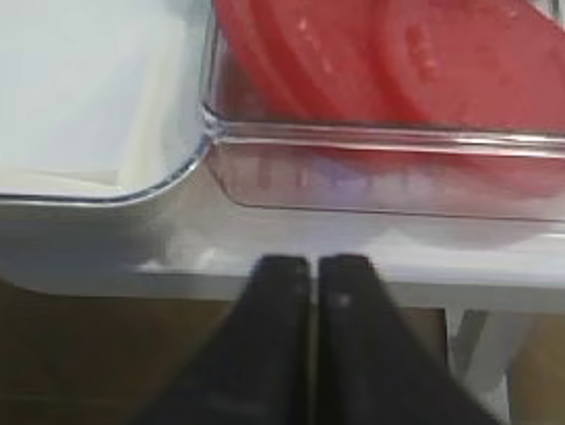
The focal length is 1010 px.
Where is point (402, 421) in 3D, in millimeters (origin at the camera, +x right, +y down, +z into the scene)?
(9, 16, 81)

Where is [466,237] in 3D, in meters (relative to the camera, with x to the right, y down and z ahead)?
(0.056, 0.007, 0.305)

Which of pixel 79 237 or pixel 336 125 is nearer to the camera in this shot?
pixel 336 125

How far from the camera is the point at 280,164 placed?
0.943 ft

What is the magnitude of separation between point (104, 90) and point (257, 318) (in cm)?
24.0

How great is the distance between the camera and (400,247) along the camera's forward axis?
302 mm

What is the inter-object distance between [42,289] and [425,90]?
0.428 feet

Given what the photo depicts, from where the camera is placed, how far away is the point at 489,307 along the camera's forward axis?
1.022ft

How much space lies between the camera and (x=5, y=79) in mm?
330

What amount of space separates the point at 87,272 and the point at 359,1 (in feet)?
0.382

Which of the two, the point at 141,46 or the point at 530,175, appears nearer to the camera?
the point at 530,175

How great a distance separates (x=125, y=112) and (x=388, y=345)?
9.50 inches

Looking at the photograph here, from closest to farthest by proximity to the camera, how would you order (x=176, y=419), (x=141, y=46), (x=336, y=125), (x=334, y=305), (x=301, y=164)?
(x=176, y=419)
(x=334, y=305)
(x=336, y=125)
(x=301, y=164)
(x=141, y=46)

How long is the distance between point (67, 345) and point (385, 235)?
0.876 m

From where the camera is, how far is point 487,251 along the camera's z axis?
30.2 centimetres

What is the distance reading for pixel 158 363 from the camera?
1.120 m

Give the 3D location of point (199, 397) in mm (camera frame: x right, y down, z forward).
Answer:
(-7, 15, 86)

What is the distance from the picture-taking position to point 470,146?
0.873ft

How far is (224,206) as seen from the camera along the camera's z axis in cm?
30.8

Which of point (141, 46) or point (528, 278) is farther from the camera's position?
point (141, 46)

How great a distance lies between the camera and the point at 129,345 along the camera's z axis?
3.707 feet

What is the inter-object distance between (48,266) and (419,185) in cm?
11.2

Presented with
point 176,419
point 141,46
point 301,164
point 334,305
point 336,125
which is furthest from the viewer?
point 141,46
